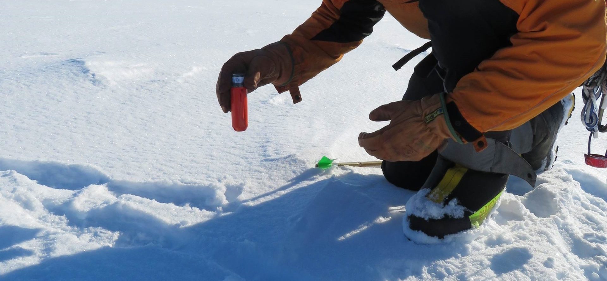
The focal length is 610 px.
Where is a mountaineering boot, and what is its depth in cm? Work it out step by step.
Location: (453, 199)
Edge pixels: (403, 222), (507, 175)
Span in pixels = √((507 − 403)² + (222 − 175)²) = 114 px
Actual span ≈ 27.2 cm
Depth = focal length × actual span / span in pixels = 610 × 27.2 / 114 = 145.5 cm
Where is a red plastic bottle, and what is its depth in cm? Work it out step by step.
Location: (239, 103)
Edge pixels: (237, 73), (240, 131)
Span in pixels = √((240 − 237)² + (131 − 73)²) = 58 px
Actual span ≈ 14.1 cm
Depth = focal length × actual span / span in pixels = 610 × 14.1 / 58 = 148.3 cm
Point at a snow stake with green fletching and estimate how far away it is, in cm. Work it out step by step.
Location: (330, 162)
Edge pixels: (316, 163), (380, 164)
Span in pixels = √((380 − 316)² + (164 − 163)²) = 64 px
Actual span ≈ 18.3 cm
Depth = focal length × actual span / span in pixels = 610 × 18.3 / 64 = 174.4 cm
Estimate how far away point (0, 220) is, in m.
1.395
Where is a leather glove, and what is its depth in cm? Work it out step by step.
Location: (407, 130)
Edge pixels: (360, 145), (444, 116)
Span in pixels = √((444 − 360)² + (145 − 116)²) = 89 px
Actual span ≈ 19.3 cm
Depth = focal length × actual span / span in pixels = 610 × 19.3 / 89 = 132.3 cm
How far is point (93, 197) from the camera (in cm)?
151.0
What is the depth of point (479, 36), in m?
1.336
